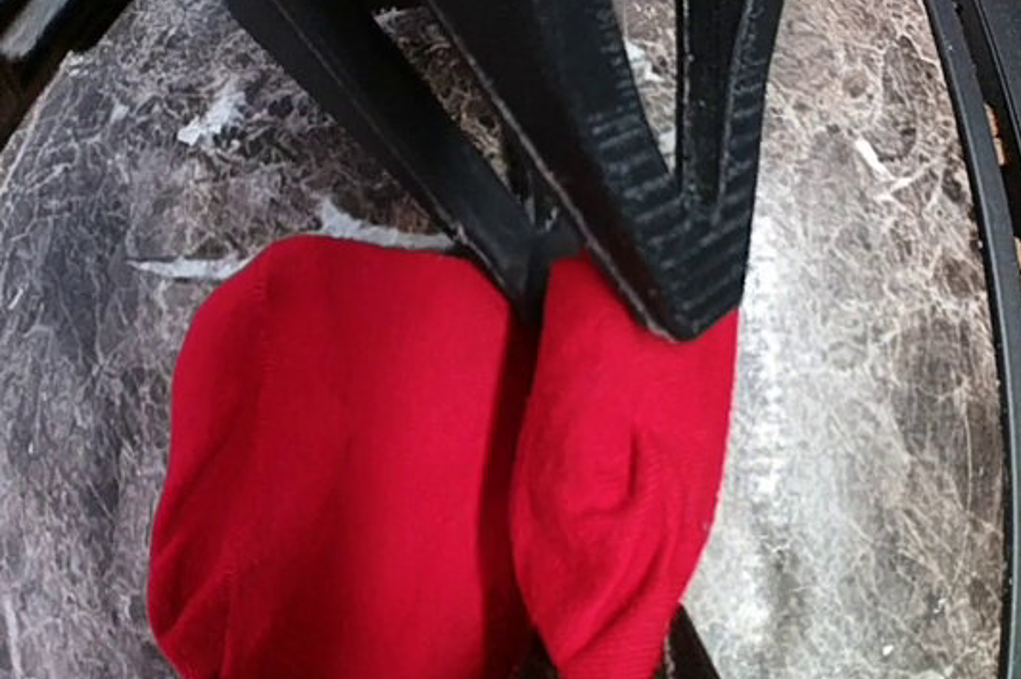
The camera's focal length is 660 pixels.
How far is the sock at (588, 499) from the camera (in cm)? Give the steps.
True span ≈ 2.7 cm
Edges: (513, 485), (710, 523)
Span in pixels = √((710 − 513)² + (523 − 485)²) = 201 px
Distance = focal length × true span ÷ span in pixels = 660 × 2.7 ÷ 201 = 8.9 cm
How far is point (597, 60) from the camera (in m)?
0.061
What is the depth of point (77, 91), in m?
0.125
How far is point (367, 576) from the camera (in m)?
0.093
